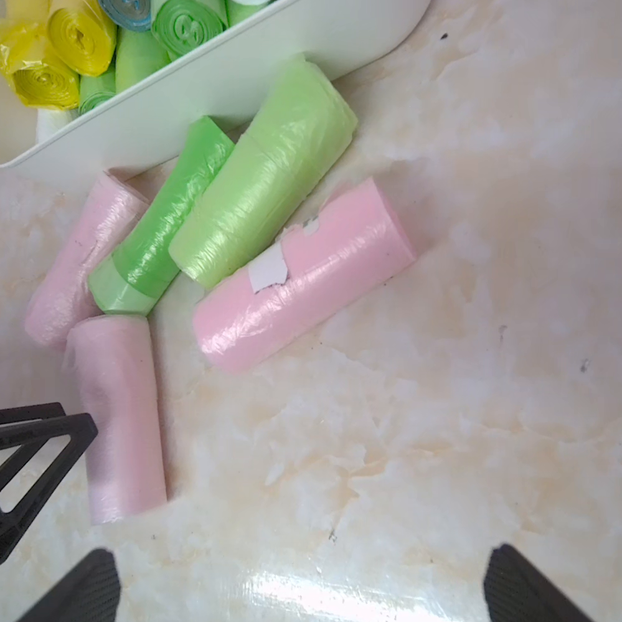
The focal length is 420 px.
What's the horizontal offset of the bright green roll @ (188, 4) from the tool tip in this view?
(1) left 0.06 meters
(2) right 0.06 meters
Answer: 1
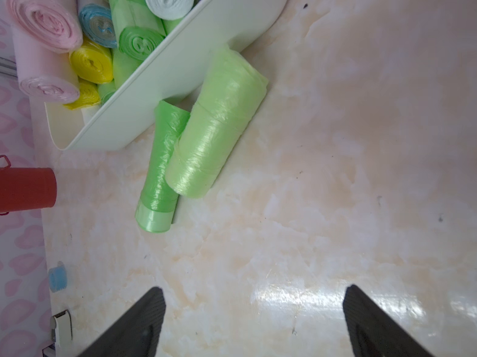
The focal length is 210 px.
What's the horizontal offset of the pale green roll @ (140, 31) from the tool tip in this view?
(1) left 0.10 meters
(2) right 0.10 meters
Answer: 1
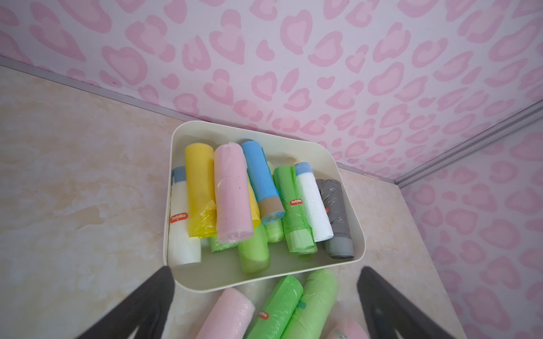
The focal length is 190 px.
What's the horizontal offset of the pink roll @ (234, 219) from the tool tip in this view?
(1) right 0.04 meters
(2) left 0.04 meters
Answer: 2
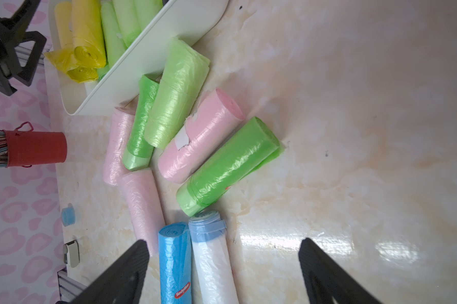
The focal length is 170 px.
What's the horizontal offset of the bright green roll @ (185, 71) from the tool tip in this view?
(1) right 0.04 meters
(2) left 0.04 meters
Answer: 2
